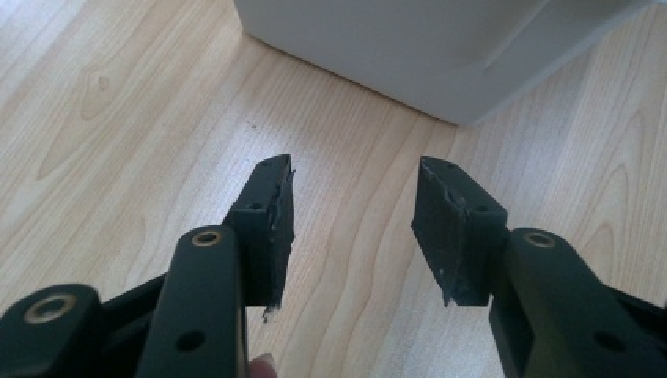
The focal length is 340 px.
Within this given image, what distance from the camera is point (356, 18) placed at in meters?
0.150

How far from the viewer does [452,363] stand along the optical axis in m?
0.175

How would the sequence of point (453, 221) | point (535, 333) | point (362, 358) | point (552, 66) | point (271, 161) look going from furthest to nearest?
point (362, 358)
point (552, 66)
point (271, 161)
point (453, 221)
point (535, 333)

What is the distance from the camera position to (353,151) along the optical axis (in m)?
0.196

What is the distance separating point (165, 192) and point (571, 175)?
23.3cm

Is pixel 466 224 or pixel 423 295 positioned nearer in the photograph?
pixel 466 224

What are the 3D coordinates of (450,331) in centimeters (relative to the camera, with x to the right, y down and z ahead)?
(6.1, 7.5, 17.8)

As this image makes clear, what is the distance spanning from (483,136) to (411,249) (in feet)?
0.267

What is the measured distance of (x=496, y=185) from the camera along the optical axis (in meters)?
0.197

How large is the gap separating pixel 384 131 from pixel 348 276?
0.085 metres

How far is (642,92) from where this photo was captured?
0.216 meters

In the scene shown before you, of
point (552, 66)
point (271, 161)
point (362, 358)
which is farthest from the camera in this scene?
point (362, 358)

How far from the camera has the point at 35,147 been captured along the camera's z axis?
186mm

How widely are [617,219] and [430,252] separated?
0.166m

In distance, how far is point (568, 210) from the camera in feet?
0.643

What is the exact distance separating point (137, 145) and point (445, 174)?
0.557 ft

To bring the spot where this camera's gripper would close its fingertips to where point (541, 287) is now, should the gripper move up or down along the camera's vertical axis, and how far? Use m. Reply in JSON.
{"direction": "down", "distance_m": 0.022}

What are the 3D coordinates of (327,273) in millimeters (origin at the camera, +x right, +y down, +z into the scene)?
(-3, 44, 181)

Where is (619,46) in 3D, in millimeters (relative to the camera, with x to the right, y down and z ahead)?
(187, -94, 223)

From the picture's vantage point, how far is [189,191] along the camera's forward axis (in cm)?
18.6

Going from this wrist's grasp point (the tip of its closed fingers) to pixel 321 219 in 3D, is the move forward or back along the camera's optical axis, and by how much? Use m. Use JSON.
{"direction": "forward", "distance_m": 0.079}

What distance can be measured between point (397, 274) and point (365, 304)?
0.075 feet

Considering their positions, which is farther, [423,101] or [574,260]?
[423,101]

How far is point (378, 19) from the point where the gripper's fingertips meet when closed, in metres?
0.079

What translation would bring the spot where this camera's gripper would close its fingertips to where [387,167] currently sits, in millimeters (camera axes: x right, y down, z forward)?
(26, -8, 88)

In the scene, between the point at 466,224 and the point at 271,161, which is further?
the point at 271,161

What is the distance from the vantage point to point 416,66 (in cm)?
16.3
